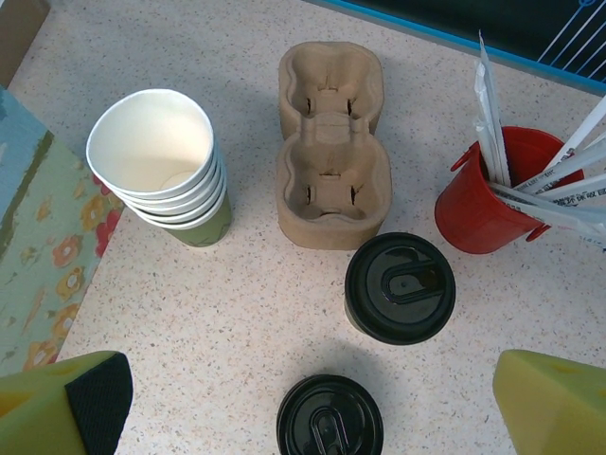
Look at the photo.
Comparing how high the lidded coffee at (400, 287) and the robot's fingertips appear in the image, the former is higher.
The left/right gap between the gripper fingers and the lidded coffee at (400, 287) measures 7.1 centimetres to the right.
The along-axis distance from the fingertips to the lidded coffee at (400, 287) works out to 16.9 centimetres.
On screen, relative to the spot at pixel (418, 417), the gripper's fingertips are higher.
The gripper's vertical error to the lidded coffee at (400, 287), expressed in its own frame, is 9.3 centimetres down.
